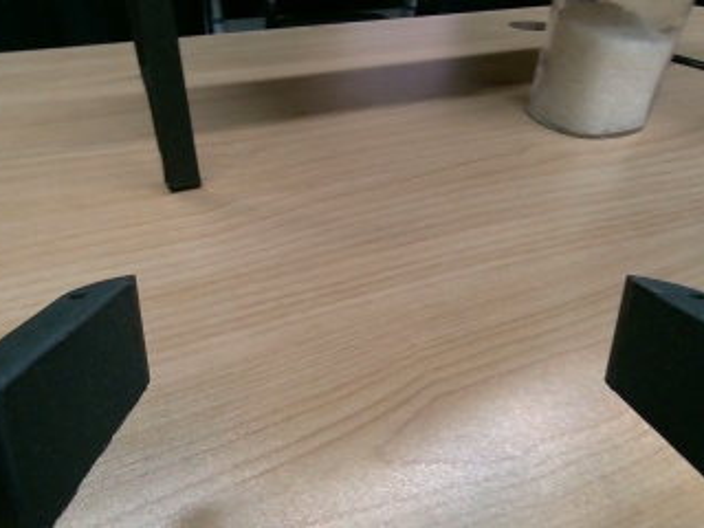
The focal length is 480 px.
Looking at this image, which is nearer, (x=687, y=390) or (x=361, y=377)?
(x=687, y=390)

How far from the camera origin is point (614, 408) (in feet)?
0.54

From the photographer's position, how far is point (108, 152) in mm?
308

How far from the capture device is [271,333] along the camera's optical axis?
0.19 metres

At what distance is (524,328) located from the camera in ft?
0.63

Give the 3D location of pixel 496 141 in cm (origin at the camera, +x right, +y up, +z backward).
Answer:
(9.8, 8.4, -33.2)

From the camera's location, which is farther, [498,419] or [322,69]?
[322,69]

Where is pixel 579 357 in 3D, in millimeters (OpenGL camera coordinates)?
(85, -35, -182)

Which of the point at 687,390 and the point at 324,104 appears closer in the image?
the point at 687,390

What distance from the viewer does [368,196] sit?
271 millimetres

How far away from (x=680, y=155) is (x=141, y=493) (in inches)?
14.14

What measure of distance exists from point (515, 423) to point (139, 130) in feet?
1.02

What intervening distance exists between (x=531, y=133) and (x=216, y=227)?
233mm

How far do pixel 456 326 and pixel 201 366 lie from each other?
10.0 centimetres

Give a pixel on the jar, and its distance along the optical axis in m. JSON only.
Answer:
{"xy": [608, 67], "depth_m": 0.310}

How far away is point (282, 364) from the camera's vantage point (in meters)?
0.17

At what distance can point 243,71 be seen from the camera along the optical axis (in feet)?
1.48

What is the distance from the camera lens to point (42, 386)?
2.43 inches
